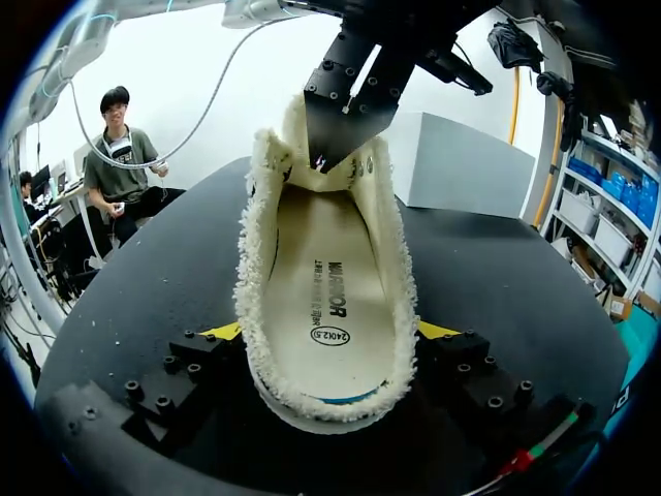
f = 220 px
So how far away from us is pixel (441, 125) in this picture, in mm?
Approx. 236 millimetres.
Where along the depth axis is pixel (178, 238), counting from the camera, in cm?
Approx. 19.8 centimetres.
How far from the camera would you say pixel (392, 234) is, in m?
Approx. 0.096 metres.
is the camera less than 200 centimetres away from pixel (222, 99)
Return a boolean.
True
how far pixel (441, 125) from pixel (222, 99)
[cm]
Approx. 149.1 centimetres.
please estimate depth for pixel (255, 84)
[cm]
Approx. 106.1 centimetres.
